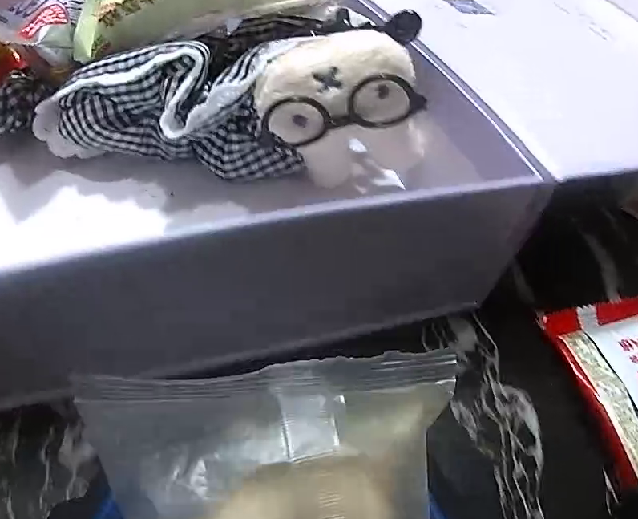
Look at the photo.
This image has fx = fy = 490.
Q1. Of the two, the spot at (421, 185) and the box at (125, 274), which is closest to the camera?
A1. box at (125, 274)

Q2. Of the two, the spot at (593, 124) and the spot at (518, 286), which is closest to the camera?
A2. spot at (593, 124)

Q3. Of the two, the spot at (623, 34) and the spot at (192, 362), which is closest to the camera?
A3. spot at (192, 362)

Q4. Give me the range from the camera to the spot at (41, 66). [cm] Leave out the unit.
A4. 15.8

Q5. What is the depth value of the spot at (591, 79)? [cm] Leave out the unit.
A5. 16.9

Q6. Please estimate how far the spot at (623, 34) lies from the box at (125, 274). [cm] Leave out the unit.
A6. 29.0

